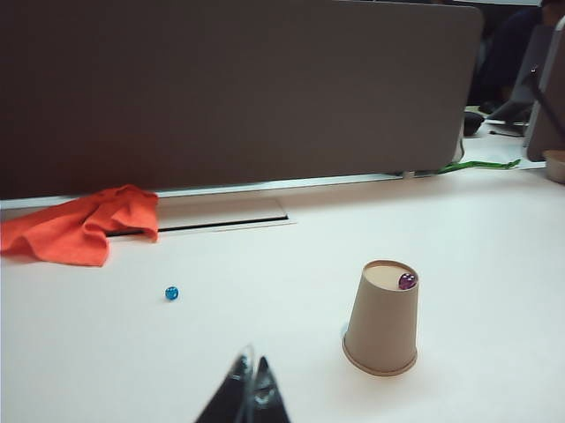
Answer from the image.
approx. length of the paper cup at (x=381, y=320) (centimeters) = 11.1
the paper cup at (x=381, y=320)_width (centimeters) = 6.3
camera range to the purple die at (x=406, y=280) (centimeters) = 36.8
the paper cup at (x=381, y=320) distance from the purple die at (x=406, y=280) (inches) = 1.7
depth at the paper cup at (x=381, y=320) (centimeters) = 37.2
